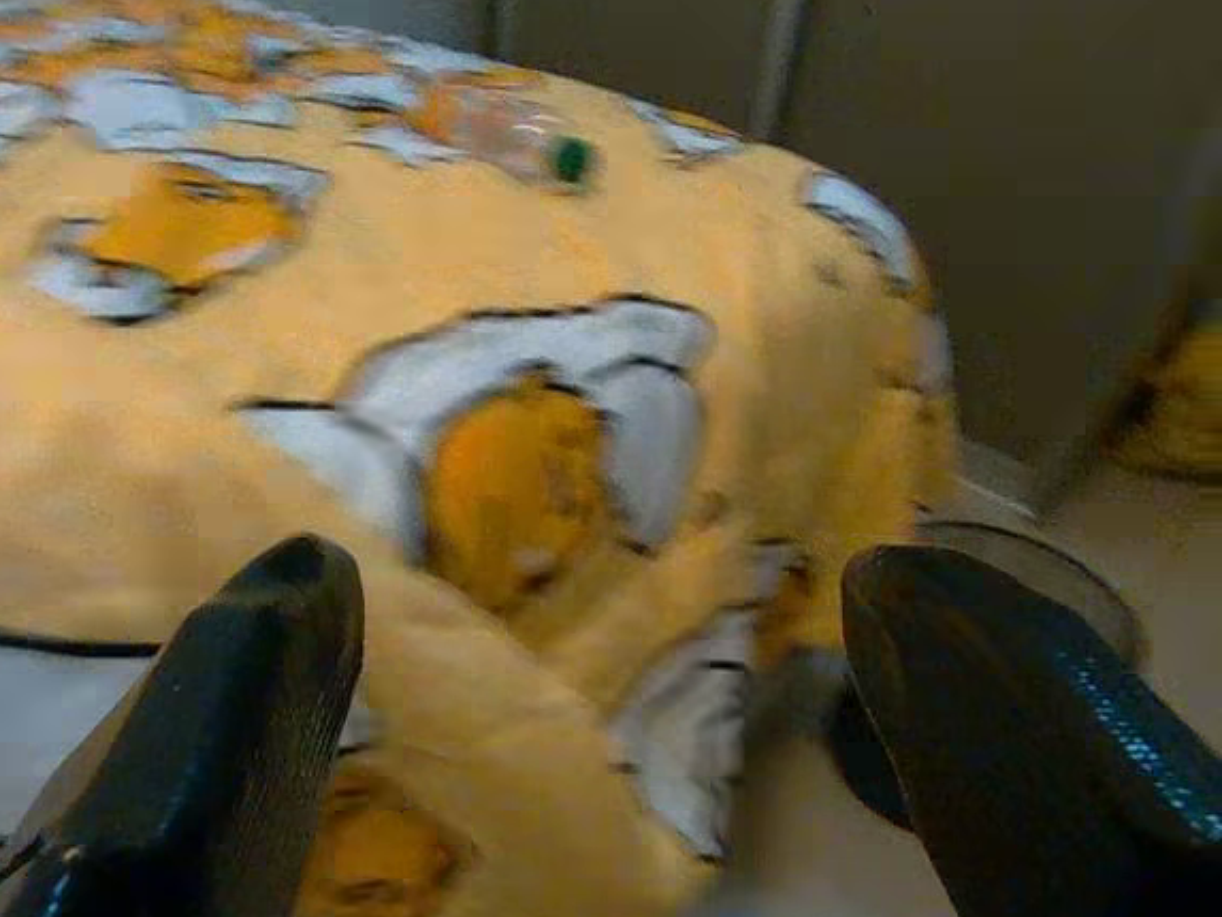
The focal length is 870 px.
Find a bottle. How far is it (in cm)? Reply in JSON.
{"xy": [508, 131], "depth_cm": 60.7}
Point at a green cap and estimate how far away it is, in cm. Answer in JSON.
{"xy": [574, 156], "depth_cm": 57.5}
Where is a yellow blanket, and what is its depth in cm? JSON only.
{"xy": [190, 310], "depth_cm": 41.6}
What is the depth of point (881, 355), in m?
0.68
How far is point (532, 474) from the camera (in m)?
0.45
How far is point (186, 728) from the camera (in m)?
0.06
